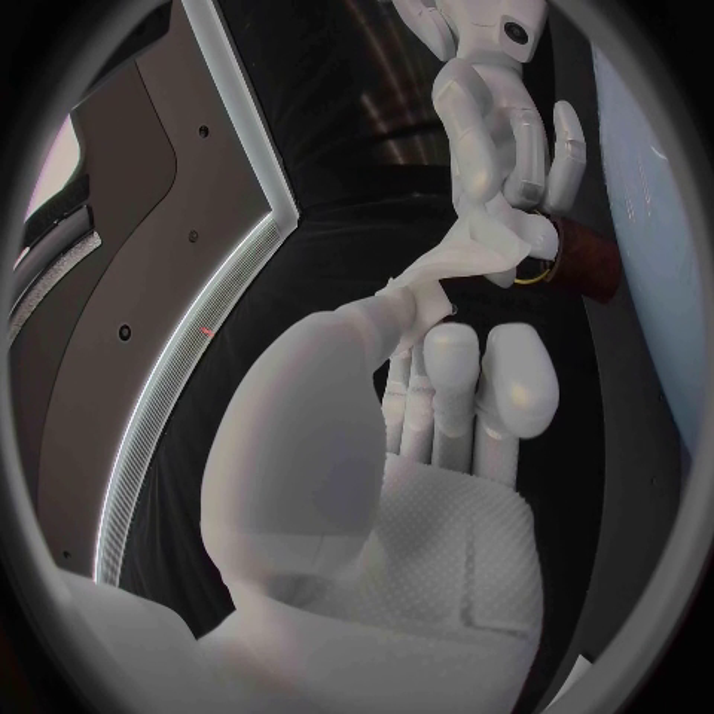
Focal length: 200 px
| camera proximity the surface at x=180, y=314 vs the surface at x=342, y=177 | the surface at x=180, y=314 |
| measured distance the surface at x=342, y=177 to the surface at x=240, y=259 | 84 centimetres |
| the surface at x=240, y=259 behind the surface at x=296, y=299 (depth) | 22 centimetres |
| the surface at x=240, y=171 or the surface at x=307, y=211 in front | the surface at x=240, y=171 |
| the surface at x=185, y=246 depth from viewpoint | 87 centimetres |
| true distance the surface at x=296, y=299 to the surface at x=307, y=211 | 87 centimetres |
| the surface at x=240, y=171 to the surface at x=180, y=314 straight line | 84 centimetres |
